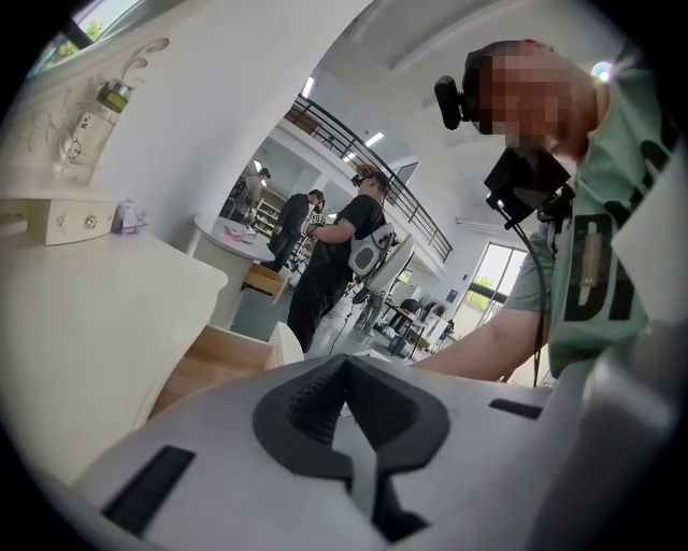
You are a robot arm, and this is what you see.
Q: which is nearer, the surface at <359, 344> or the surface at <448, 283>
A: surface at <359, 344>
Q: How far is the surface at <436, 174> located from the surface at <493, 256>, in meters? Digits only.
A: 3.49
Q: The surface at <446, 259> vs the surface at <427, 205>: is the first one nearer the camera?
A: No.
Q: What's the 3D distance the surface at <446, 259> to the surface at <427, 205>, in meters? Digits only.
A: 2.31
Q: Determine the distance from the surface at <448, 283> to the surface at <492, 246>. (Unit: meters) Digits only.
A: 2.19
